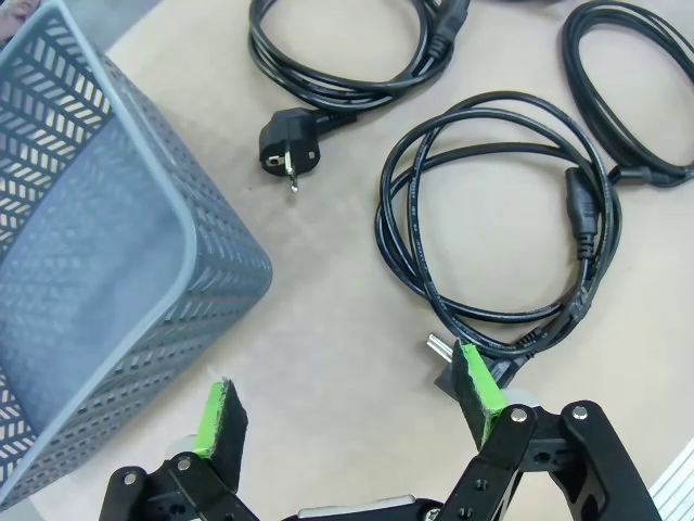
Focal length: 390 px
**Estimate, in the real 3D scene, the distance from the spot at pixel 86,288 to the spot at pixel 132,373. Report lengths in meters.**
0.156 meters.

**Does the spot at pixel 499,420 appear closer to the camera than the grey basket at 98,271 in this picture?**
Yes.

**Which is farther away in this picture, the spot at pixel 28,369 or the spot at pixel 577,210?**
The spot at pixel 28,369.

